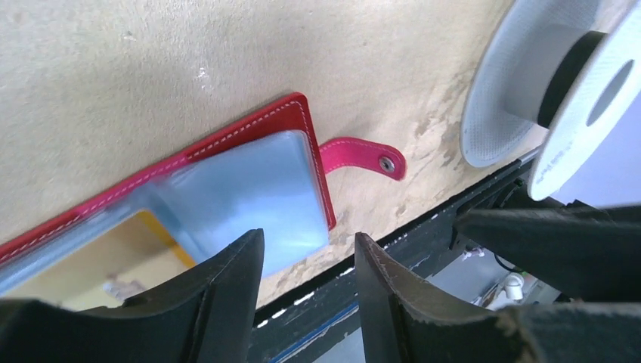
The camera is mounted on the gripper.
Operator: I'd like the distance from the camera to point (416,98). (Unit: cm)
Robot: 21.3 cm.
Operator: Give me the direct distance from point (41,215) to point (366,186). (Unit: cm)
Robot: 17.6 cm.
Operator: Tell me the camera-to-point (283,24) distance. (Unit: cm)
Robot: 13.2 cm.
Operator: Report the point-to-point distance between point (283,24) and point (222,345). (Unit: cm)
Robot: 11.8 cm.
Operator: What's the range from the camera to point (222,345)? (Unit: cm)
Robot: 8.7 cm.
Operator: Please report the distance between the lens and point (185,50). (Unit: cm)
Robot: 11.5 cm.
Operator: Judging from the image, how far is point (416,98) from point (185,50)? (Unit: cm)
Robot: 14.7 cm.
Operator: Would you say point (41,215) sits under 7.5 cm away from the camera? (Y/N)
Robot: N.
